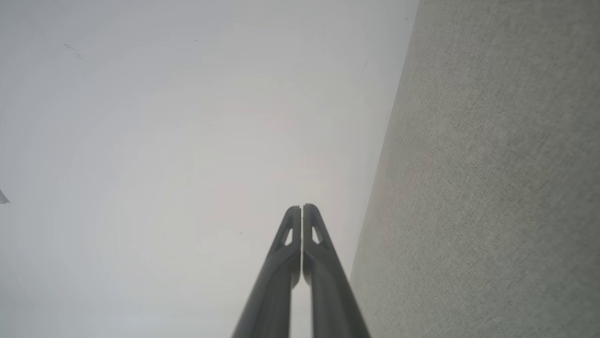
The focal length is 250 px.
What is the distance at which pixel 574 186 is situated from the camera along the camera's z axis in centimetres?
11.8

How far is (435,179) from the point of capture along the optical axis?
0.24 metres

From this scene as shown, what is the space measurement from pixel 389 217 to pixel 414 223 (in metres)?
0.07

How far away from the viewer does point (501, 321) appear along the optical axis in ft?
0.52

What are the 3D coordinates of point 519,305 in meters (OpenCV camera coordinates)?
(0.135, 0.085, 0.147)

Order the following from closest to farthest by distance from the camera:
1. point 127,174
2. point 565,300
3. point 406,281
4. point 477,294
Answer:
point 565,300, point 477,294, point 406,281, point 127,174

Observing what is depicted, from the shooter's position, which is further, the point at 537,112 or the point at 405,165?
the point at 405,165

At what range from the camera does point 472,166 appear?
189 mm

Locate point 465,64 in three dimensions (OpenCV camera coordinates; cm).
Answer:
(13.8, -8.7, 20.3)

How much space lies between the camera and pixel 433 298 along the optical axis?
9.26 inches

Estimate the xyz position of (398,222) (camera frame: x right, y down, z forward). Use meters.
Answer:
(0.130, 0.070, 0.323)

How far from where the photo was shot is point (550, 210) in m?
0.13

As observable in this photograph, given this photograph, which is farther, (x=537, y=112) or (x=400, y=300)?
(x=400, y=300)

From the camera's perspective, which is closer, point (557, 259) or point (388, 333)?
point (557, 259)

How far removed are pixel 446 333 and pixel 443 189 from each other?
127mm

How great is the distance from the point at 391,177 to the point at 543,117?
226mm

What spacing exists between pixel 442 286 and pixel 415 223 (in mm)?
70

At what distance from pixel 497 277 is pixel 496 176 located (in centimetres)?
6.8

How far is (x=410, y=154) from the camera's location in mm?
300

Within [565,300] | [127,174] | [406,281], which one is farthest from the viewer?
[127,174]

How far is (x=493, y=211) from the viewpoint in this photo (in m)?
0.17

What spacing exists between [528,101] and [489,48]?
0.06m

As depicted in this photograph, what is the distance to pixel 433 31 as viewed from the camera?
0.26 metres
